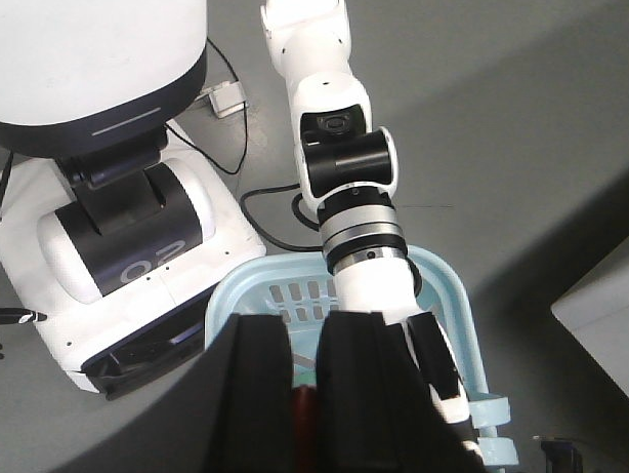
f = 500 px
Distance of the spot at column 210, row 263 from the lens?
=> 97.7 cm.
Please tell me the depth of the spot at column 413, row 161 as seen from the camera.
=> 154.2 cm.
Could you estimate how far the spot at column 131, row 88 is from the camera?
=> 48.0 cm.
